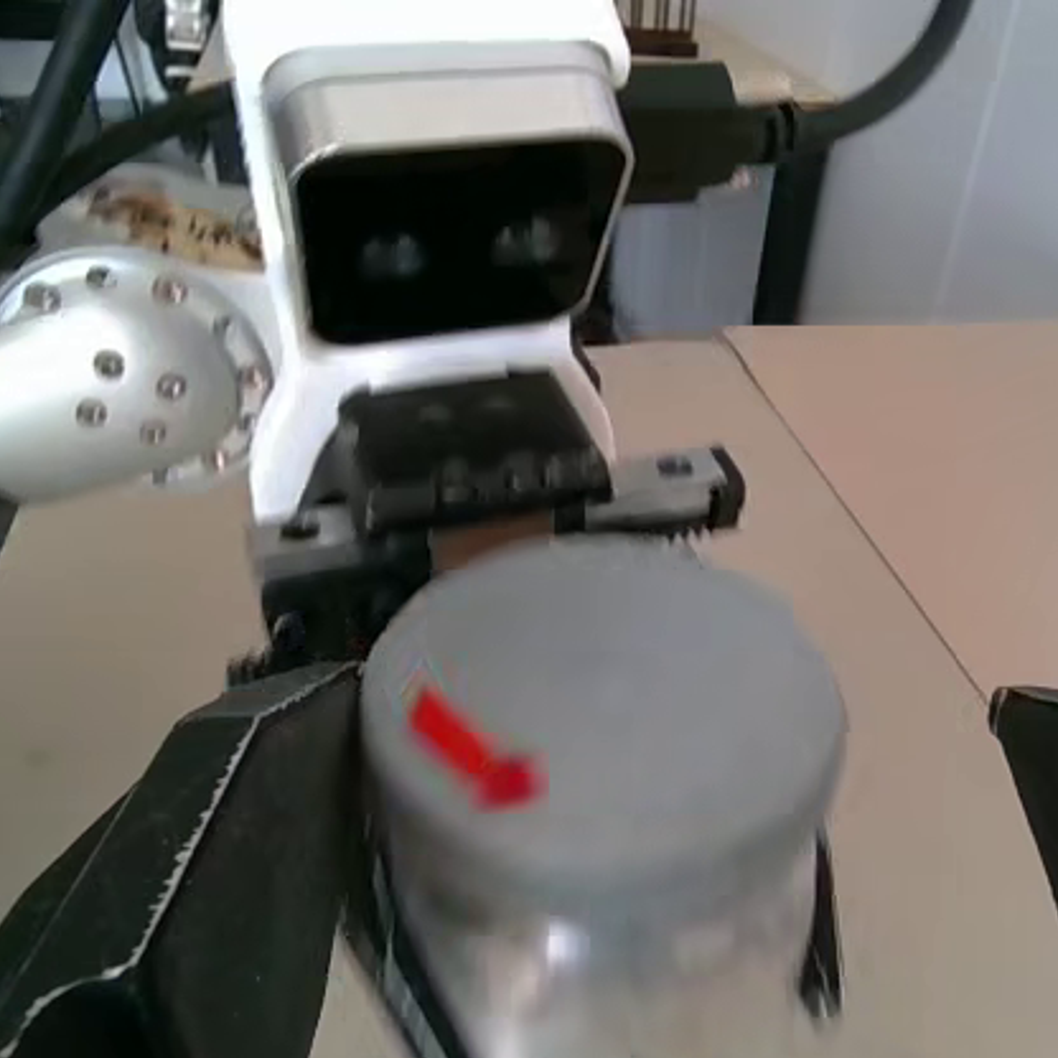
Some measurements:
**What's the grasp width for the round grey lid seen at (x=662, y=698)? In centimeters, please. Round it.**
It's about 4 cm across.

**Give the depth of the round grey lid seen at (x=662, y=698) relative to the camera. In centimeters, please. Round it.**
About 10 cm from the camera.

